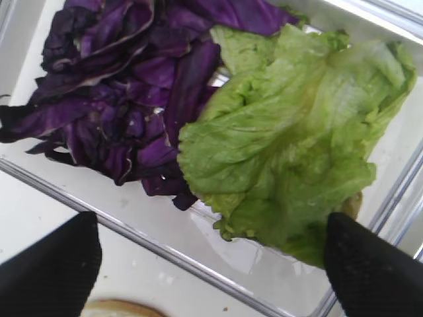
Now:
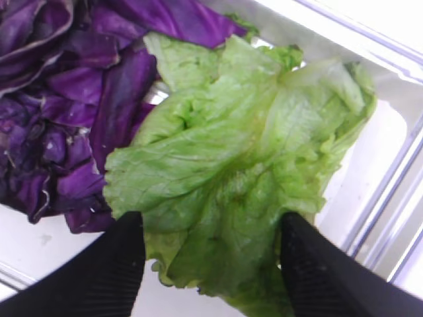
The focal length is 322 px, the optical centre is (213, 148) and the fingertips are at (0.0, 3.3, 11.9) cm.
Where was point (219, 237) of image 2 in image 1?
[273, 198]
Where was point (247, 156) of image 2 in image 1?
[299, 126]
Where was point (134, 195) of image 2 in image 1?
[202, 162]
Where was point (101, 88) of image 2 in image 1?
[174, 74]
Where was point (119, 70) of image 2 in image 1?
[189, 58]
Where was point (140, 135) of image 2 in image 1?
[206, 112]
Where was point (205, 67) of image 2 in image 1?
[262, 52]
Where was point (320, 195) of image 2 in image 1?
[366, 160]
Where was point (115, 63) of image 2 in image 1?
[187, 52]
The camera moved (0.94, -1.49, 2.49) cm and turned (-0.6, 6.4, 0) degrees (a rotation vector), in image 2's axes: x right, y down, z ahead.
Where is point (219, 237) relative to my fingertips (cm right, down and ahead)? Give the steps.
Same point in image 1: (273, 198)
Lens distortion: small
With the camera's turn undone = (273, 198) rotated by (0.6, -6.4, 0) degrees = (236, 194)
Shift in y = 194 − 237 = -43 px
Pixels from centre = 194 − 148 = 46 px
Depth = (focal length × move down − pixels from centre × move ahead) / shift = (322 × (-1.49) − 46 × 2.49) / (-43) = (-479.78 − 114.54) / (-43) = -594.32 / (-43) = 13.8 cm
Right of the camera = (x − centre x) × depth / focal length = (219 − 213) × 13.8 / 322 = 0.3 cm
Down from the camera = (y − centre y) × depth / focal length = (237 − 148) × 13.8 / 322 = 3.8 cm
Offset = (right, down, depth) − fingertips = (0.3, 3.8, 13.8) − (0.0, 3.3, 11.9) = (0.3, 0.5, 1.9) cm
Between the fingers? no
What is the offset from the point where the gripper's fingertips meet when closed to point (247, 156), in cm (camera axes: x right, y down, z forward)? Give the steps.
Same point in image 1: (299, 126)
Lens distortion: small
With the camera's turn undone = (299, 126) rotated by (0.6, -6.4, 0) degrees = (261, 123)
Shift in y = 123 − 156 = -33 px
Pixels from centre = 123 − 148 = -25 px
Depth = (focal length × move down − pixels from centre × move ahead) / shift = (322 × (-1.49) − (-25) × 2.49) / (-33) = (-479.78 − (-62.25)) / (-33) = -417.53 / (-33) = 12.7 cm
Right of the camera = (x − centre x) × depth / focal length = (247 − 213) × 12.7 / 322 = 1.3 cm
Down from the camera = (y − centre y) × depth / focal length = (156 − 148) × 12.7 / 322 = 0.3 cm
Offset = (right, down, depth) − fingertips = (1.3, 0.3, 12.7) − (0.0, 3.3, 11.9) = (1.3, -3.0, 0.8) cm
Between the fingers? no
